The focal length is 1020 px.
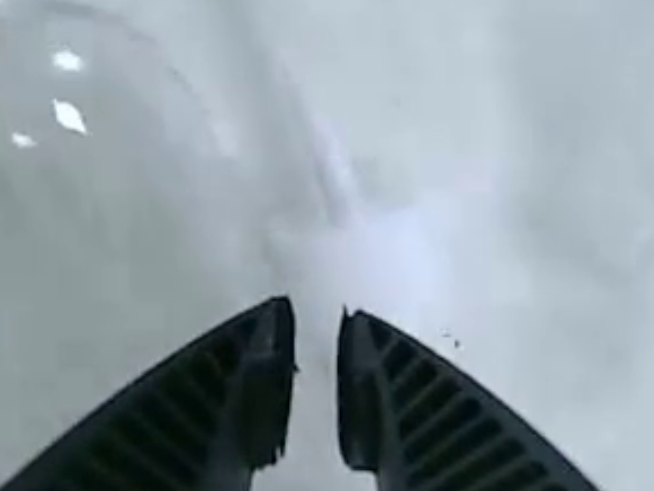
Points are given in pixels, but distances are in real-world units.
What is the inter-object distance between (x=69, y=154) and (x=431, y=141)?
0.06 m

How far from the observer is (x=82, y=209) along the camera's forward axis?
6.56 inches

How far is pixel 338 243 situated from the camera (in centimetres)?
17.1

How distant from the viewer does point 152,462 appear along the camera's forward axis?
0.11 m

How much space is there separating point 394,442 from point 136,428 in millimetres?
28

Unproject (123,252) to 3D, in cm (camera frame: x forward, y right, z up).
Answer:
(16.8, -3.3, -0.1)

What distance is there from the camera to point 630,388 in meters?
0.18

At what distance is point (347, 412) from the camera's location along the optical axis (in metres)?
0.13

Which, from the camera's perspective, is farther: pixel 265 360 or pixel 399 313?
pixel 399 313

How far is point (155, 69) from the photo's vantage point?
16.6 centimetres

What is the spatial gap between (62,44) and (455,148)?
6.6cm

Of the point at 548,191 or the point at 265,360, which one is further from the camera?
the point at 548,191

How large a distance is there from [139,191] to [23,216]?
19mm

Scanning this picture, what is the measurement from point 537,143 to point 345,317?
2.13 inches

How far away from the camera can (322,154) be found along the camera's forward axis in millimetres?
169

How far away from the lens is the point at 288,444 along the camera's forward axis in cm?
17.4

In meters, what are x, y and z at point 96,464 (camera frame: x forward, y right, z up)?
(0.104, -0.023, -0.022)

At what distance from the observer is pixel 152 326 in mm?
170

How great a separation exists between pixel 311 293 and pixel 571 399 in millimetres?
49

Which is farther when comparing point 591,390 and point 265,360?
point 591,390

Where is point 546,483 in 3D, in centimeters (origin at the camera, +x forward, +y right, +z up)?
(10.3, 2.2, -2.4)
